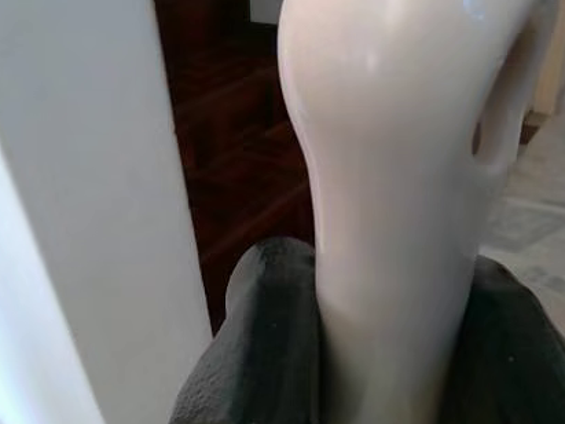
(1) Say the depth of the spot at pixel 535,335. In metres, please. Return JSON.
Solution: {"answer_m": 0.062}
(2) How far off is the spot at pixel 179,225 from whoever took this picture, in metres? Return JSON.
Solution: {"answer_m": 0.512}
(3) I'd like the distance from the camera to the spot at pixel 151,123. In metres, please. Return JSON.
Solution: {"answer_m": 0.457}
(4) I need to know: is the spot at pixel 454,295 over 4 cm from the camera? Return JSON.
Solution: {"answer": true}
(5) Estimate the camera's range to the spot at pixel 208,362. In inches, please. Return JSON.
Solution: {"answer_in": 2.6}
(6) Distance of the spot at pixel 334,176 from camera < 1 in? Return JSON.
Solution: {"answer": false}
